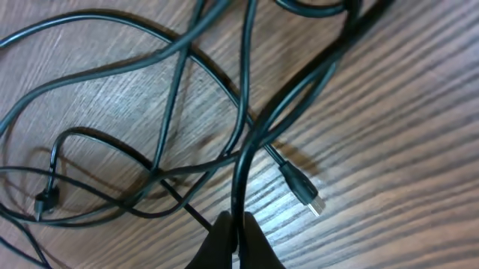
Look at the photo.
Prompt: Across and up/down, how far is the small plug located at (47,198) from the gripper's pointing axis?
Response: 0.14 meters left, then 0.05 meters down

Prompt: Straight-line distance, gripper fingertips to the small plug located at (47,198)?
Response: roughly 0.17 meters

